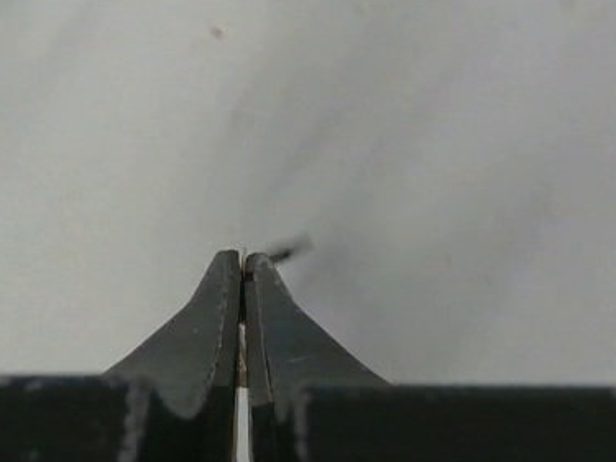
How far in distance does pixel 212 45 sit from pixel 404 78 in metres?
0.08

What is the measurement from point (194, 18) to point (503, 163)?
133mm

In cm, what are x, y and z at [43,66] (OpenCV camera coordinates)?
(-11.2, -6.9, 25.9)

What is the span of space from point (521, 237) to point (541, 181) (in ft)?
0.07

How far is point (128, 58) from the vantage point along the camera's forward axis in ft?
0.84

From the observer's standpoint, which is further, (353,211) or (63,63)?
(63,63)

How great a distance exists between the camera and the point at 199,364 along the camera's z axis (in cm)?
8.4

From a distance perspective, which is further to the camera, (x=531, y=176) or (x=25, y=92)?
(x=25, y=92)

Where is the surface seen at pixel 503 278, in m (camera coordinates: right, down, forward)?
(0.067, 0.016, 0.230)

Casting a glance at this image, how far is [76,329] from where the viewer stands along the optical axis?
24.3 centimetres

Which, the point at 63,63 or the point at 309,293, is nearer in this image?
the point at 309,293

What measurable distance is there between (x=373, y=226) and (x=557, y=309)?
0.07 meters

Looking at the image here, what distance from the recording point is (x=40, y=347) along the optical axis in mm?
244

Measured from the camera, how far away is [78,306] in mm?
244

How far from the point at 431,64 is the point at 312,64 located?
44 mm

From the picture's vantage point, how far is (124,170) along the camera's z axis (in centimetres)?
24.9

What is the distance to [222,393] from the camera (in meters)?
0.07

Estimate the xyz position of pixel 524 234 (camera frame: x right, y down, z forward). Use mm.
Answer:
(75, 1, 231)

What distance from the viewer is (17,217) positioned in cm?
25.2

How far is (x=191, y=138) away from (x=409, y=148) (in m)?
0.08

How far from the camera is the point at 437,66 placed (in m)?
0.24
